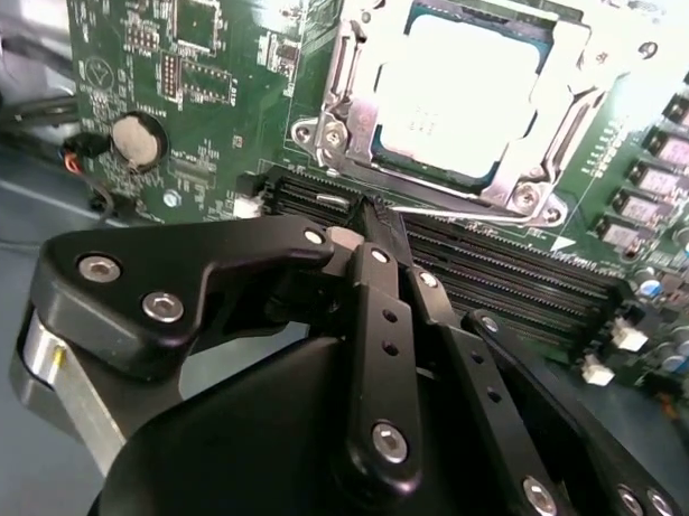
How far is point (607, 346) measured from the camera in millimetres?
167

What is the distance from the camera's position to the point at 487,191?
15.5 centimetres

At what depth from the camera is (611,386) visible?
0.190 m

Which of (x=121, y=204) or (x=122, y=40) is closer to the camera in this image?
(x=122, y=40)

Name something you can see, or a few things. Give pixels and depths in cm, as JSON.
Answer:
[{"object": "round silver battery", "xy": [137, 140], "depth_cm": 17.7}, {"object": "green motherboard", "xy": [210, 90], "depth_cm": 16.5}, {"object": "cpu", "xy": [461, 95], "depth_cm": 13.9}]

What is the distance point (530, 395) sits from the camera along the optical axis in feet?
0.342

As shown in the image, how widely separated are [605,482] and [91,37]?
0.685 ft

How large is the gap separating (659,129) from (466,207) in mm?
64

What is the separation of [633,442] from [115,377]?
184mm

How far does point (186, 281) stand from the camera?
0.263 feet

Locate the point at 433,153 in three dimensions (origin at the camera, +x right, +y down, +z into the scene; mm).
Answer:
(30, -35, 151)

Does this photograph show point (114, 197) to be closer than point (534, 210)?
No

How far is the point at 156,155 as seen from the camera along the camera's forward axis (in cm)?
18.0

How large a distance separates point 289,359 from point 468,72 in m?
0.104

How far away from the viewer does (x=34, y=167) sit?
0.722ft

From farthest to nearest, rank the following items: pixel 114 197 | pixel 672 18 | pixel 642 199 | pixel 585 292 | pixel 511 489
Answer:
pixel 114 197 → pixel 585 292 → pixel 642 199 → pixel 672 18 → pixel 511 489

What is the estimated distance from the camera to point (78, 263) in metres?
0.072

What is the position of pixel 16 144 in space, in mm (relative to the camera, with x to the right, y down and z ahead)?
(-166, -57, 221)
